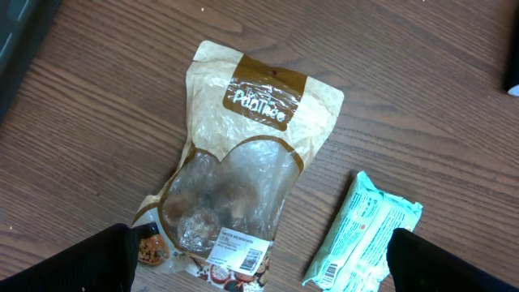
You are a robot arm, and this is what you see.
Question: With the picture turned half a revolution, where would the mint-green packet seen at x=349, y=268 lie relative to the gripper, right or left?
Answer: left

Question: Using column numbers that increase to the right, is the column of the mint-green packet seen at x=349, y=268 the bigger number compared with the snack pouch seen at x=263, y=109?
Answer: yes

